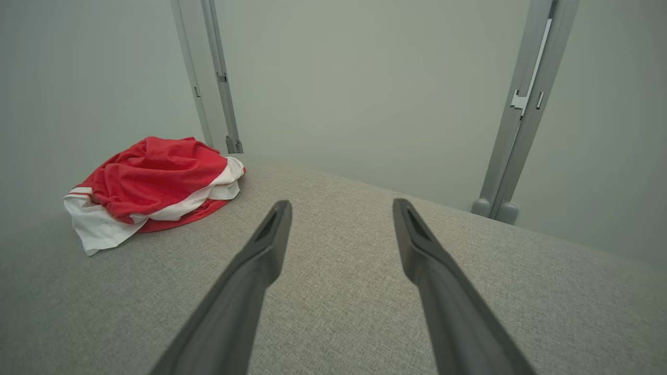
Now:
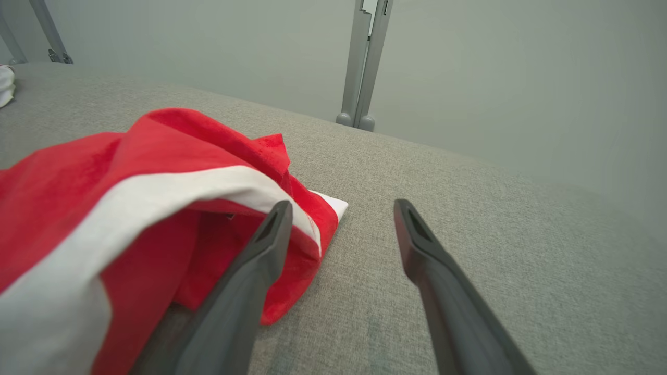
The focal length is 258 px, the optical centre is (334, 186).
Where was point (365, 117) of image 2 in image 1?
[506, 204]
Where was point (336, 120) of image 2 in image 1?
[473, 205]
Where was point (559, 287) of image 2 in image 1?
out of view
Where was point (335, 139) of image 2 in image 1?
[526, 249]
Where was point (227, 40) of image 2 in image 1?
[370, 132]
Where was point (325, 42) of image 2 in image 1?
[468, 134]
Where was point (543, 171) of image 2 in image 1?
out of view
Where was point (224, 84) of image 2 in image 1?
[359, 167]
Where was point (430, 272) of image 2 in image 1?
on the gripper
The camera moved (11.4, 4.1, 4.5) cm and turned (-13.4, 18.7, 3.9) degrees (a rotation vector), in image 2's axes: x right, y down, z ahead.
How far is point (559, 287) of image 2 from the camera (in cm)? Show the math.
In image 1: out of view, so can't triangulate
Depth ≈ 18.6 cm
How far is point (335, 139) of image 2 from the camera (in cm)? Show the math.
In image 1: (526, 249)
Lens distortion: small
Corrected for the turn = (526, 249) rotated by (13.4, -18.7, -3.9) degrees = (416, 174)
Parallax in x = 416 - 335 = 81 px
Pixels from centre = 416 - 334 = 82 px
Depth = (focal length × move right - pixels from centre × move ahead) / parallax = (258 × 11.4 - 82 × 4.5) / 81 = (2941.2 - 369) / 81 = 2572.2 / 81 = 31.8 cm
